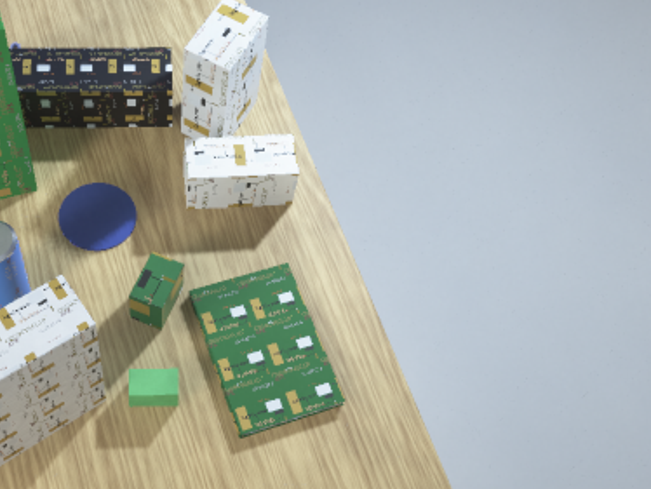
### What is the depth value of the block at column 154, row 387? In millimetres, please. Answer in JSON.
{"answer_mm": 1046}

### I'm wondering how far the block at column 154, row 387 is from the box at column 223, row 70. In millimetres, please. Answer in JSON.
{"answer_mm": 371}

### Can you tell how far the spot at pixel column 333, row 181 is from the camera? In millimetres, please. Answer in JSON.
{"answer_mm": 2231}

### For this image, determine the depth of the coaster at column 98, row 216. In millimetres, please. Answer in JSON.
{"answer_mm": 1174}

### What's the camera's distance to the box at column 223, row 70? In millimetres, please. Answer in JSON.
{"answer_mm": 1109}

